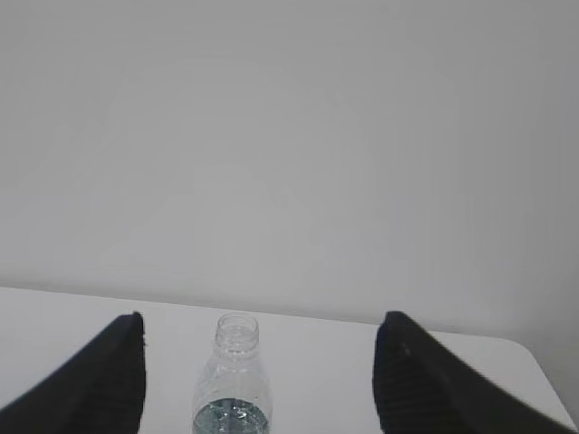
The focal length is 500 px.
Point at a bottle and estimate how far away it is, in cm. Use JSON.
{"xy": [231, 407], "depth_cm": 33.7}
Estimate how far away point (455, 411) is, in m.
0.080
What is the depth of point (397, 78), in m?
0.517
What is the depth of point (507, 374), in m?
0.565
